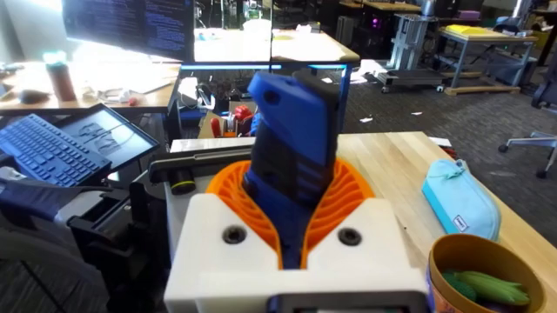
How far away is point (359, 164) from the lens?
0.916 meters

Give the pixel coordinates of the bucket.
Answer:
[487,269]
